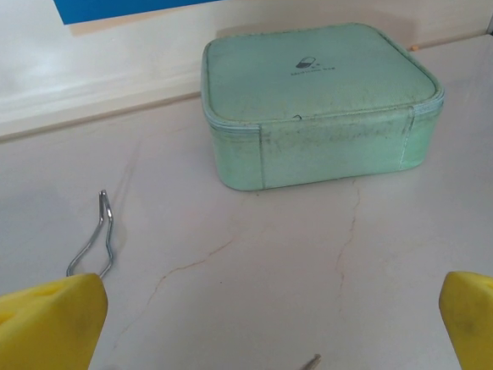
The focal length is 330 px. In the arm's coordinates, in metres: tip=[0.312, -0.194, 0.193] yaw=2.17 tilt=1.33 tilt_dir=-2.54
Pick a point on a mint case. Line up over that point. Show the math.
Mint case: at (317, 99)
Where the gripper would land: below the image
Error right in the image ≈ 0.048 m
Error up in the image ≈ 0.255 m
Image right, in the arm's axes = (cos(yaw), sin(yaw)) = (cos(2.17), sin(2.17)) = (-0.564, 0.826)
Image up, in the arm's axes = (-sin(yaw), cos(yaw)) = (-0.826, -0.564)
Move = error right × image right + error up × image up = 0.048 × (-0.564, 0.826) + 0.255 × (-0.826, -0.564) = (-0.238, -0.104) m
New position = tip + move = (0.312, -0.194) + (-0.238, -0.104) = (0.074, -0.298) m
Distance to move = √((-0.238)² + (-0.104)²) = 0.260 m
Lined up already (within 0.02 m)? 0.260 ≥ 0.02, so no
